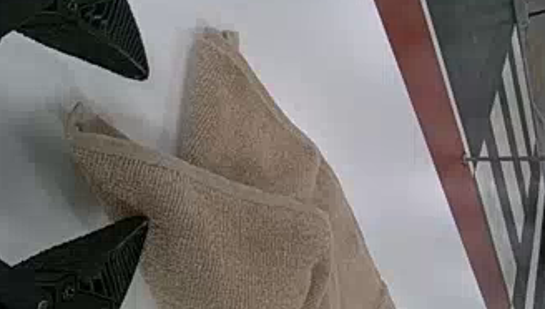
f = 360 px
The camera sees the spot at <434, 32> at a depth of 287 cm.
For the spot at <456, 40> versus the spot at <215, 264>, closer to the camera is the spot at <215, 264>.
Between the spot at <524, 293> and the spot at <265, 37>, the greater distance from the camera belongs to the spot at <524, 293>.
